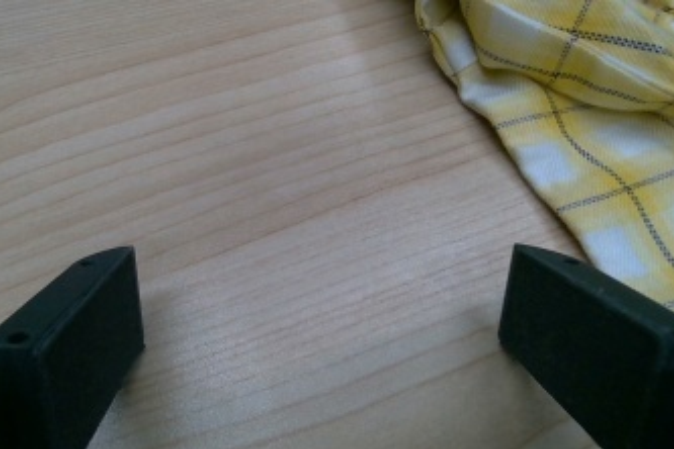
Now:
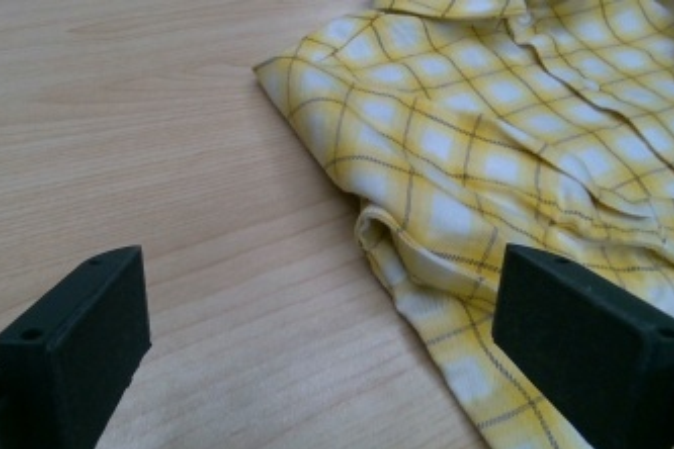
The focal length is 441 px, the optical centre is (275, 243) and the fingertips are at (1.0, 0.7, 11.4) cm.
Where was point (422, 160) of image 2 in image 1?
out of view
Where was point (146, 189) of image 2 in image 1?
out of view
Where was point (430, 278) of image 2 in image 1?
[505, 48]
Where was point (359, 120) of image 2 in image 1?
out of view
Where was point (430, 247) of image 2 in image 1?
[508, 8]
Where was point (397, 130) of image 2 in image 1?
out of view
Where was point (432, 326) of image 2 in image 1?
[504, 109]
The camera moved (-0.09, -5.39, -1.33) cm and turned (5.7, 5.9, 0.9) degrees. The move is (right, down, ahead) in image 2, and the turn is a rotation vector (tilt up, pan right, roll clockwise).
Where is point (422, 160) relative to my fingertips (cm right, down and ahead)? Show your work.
In image 1: out of view, so can't triangulate
Depth by eye ≈ 17.6 cm
Right of the camera = (x − centre x) × depth / focal length = (422 − 275) × 17.6 / 441 = 5.9 cm
Down from the camera = (y − centre y) × depth / focal length = (160 − 243) × 17.6 / 441 = -3.3 cm
Offset = (right, down, depth) − fingertips = (5.9, -3.3, 17.6) − (1.0, 0.7, 11.4) = (4.9, -4.0, 6.2) cm
Between the fingers? no
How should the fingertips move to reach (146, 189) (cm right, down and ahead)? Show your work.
In image 1: out of view, so can't triangulate
Depth by eye ≈ 18.0 cm
Right of the camera = (x − centre x) × depth / focal length = (146 − 275) × 18.0 / 441 = -5.3 cm
Down from the camera = (y − centre y) × depth / focal length = (189 − 243) × 18.0 / 441 = -2.2 cm
Offset = (right, down, depth) − fingertips = (-5.3, -2.2, 18.0) − (1.0, 0.7, 11.4) = (-6.3, -2.9, 6.6) cm
Between the fingers? no
